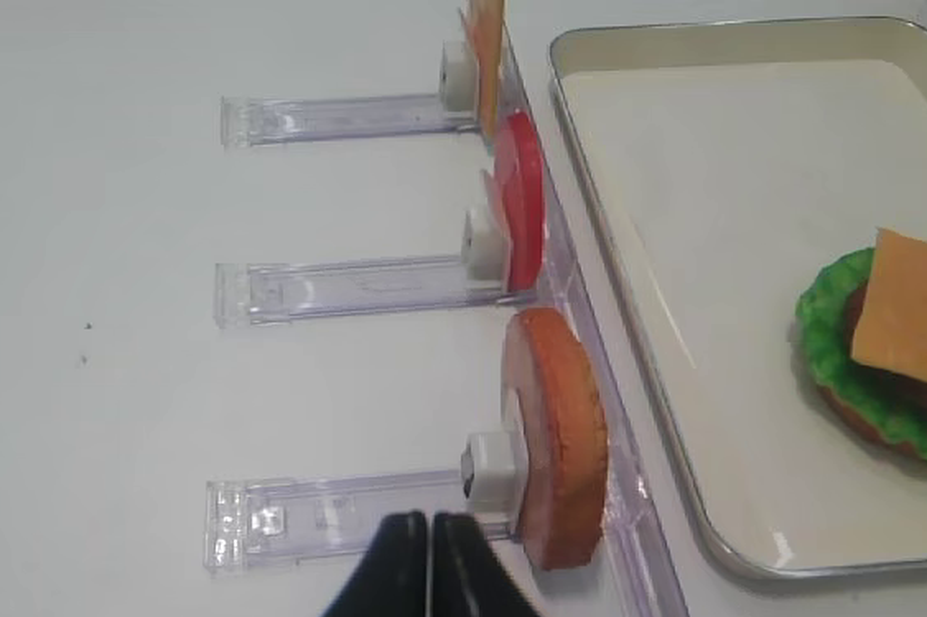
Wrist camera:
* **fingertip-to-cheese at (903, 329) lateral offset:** 200mm right
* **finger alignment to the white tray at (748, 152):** 194mm right / 9mm up
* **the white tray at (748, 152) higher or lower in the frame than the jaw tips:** higher
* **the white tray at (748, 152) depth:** 478mm
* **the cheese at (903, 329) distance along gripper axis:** 213mm
